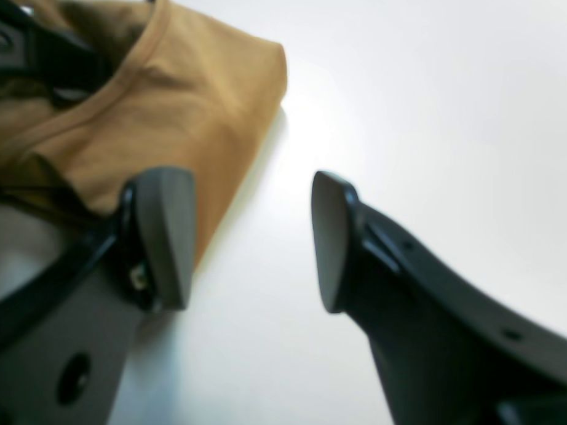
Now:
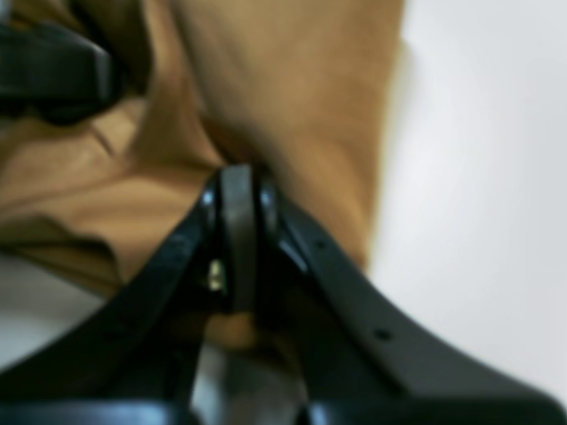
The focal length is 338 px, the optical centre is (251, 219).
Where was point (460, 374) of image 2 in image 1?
on the gripper
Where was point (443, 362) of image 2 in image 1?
on the gripper
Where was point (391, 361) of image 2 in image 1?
on the gripper
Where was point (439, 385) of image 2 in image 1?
on the gripper
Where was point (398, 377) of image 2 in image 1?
on the gripper
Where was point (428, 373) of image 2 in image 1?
on the gripper
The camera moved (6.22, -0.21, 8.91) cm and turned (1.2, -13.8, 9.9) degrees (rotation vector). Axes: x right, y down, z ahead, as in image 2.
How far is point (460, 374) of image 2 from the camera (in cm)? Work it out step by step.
Match in image 1: it moves with the camera, so can't triangulate
Depth by eye: about 4.9 cm
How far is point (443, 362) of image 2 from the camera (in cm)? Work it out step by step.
Match in image 1: it moves with the camera, so can't triangulate
Depth by eye: about 5.2 cm
